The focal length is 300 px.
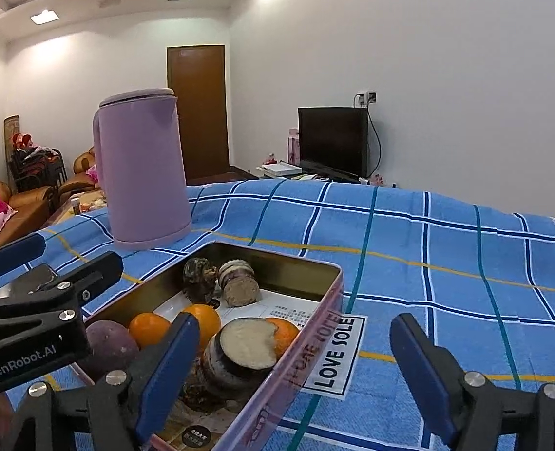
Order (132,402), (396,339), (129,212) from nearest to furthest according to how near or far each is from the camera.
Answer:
(132,402)
(396,339)
(129,212)

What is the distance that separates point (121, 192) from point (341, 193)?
327 mm

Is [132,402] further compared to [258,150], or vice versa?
[258,150]

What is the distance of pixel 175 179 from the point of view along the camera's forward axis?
16.91 inches

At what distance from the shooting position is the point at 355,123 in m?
1.750

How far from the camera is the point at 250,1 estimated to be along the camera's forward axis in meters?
3.054

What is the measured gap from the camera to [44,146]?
319.2 cm

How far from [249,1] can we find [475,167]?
349.6cm

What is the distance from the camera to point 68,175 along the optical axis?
3.492 m

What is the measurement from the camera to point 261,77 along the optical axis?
10.321 ft

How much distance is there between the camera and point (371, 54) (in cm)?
163.5

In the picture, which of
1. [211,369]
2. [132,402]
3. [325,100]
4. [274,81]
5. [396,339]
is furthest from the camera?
[274,81]

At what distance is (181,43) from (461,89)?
13.045 ft

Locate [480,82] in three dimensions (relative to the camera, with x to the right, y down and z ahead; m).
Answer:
(0.936, -0.688, 1.045)

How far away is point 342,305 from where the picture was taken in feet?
0.913

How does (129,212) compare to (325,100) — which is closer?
(129,212)

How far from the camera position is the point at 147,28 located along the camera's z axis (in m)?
3.380

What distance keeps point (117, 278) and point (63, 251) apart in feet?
1.123

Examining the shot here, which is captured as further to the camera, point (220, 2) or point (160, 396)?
point (220, 2)

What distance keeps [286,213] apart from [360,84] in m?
1.744

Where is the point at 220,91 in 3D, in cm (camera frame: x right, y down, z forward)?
(-87.0, -202.1, 415.8)

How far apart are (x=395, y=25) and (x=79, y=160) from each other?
3685 mm

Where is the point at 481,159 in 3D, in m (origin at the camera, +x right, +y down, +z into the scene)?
(0.960, -0.327, 1.154)
